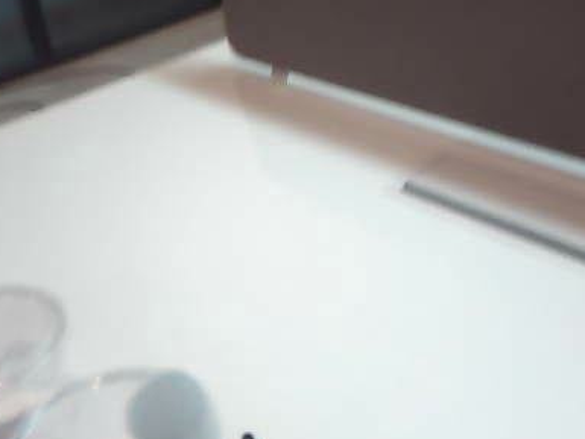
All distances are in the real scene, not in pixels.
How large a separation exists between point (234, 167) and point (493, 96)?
0.999 ft

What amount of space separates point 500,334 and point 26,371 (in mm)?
360

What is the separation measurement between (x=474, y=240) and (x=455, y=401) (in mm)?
202

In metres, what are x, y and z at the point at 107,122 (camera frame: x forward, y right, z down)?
(0.935, -0.253, -0.133)

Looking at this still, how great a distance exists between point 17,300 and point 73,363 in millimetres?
145

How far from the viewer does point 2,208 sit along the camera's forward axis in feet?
2.505

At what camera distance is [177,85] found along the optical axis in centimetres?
102.7

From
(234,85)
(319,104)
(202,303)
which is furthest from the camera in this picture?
(234,85)

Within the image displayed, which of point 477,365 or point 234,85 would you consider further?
point 234,85

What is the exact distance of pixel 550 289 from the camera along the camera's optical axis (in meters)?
0.603

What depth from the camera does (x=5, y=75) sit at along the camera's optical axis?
302.6 cm

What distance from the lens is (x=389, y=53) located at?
33.25 inches

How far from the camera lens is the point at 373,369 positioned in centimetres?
53.7

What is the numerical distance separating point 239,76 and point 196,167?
10.81 inches

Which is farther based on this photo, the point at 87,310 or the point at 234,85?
the point at 234,85

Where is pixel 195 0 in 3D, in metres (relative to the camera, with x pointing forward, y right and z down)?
(3.584, -0.511, -1.151)

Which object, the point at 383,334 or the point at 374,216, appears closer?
the point at 383,334

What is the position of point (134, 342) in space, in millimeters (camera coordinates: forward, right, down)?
(575, -131, 102)

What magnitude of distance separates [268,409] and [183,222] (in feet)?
0.880

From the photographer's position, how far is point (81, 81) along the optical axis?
304.5cm

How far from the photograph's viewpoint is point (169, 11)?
349.0 centimetres

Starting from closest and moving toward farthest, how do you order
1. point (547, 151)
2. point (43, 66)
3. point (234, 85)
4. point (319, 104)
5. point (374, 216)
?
point (374, 216) < point (547, 151) < point (319, 104) < point (234, 85) < point (43, 66)

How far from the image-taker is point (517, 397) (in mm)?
507
